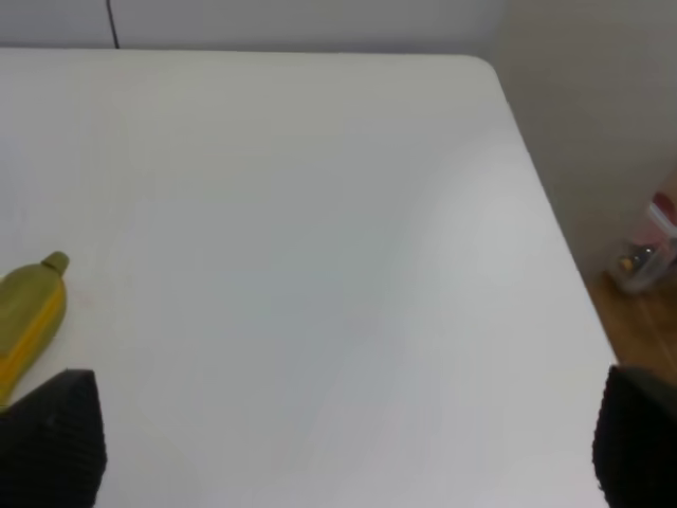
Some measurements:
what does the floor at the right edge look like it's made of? wood, or something wood-look
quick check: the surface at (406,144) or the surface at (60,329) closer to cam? The surface at (60,329).
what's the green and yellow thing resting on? a white tabletop
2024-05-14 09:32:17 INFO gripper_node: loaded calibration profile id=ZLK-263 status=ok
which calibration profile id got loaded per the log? ZLK-263
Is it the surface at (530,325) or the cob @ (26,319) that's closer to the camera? The cob @ (26,319).
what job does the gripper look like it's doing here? unclear, maybe reaching for an item
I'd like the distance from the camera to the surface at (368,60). 0.706 meters.
